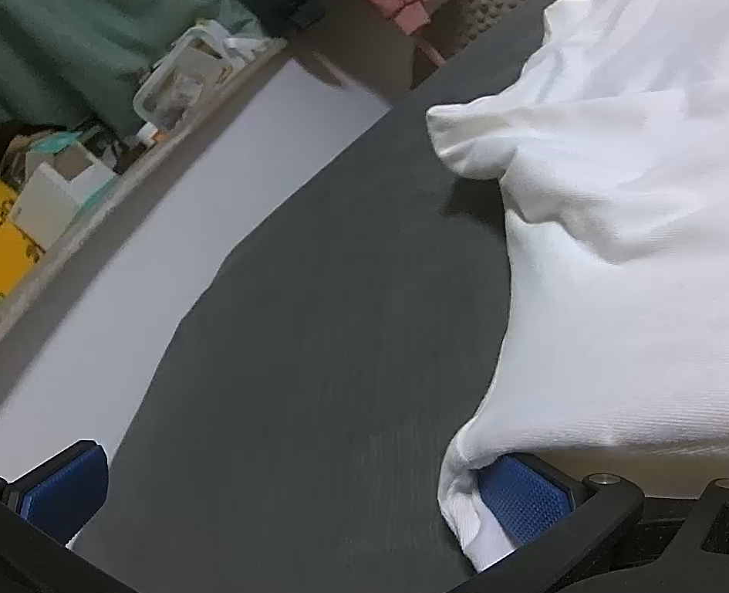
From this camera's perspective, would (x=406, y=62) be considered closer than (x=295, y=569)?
No

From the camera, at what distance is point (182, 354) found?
467mm

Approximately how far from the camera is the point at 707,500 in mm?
84

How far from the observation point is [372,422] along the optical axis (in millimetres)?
201

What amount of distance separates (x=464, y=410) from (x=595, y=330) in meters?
0.046

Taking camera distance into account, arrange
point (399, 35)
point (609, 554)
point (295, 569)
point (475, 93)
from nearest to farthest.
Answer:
1. point (609, 554)
2. point (295, 569)
3. point (475, 93)
4. point (399, 35)

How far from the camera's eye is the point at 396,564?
0.468ft

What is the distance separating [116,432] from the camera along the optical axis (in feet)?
1.435

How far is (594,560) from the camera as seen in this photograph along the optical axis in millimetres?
77

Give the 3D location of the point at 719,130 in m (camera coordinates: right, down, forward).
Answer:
(0.120, -0.054, 0.160)

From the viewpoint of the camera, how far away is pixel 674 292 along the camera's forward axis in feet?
0.450

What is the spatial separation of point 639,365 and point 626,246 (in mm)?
48

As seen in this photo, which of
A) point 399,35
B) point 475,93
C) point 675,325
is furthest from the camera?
point 399,35

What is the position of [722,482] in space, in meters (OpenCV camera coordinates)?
(0.072, 0.035, 0.094)

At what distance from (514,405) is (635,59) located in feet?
0.612

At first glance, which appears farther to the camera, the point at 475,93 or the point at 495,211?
the point at 475,93

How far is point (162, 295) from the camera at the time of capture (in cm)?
55.7

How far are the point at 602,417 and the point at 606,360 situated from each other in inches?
0.75

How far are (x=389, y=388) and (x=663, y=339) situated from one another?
0.105m

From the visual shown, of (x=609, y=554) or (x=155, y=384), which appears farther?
(x=155, y=384)

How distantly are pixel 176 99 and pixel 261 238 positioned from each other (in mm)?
725

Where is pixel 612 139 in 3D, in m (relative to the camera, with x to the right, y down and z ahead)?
(0.098, -0.060, 0.204)

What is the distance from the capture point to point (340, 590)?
15.0cm
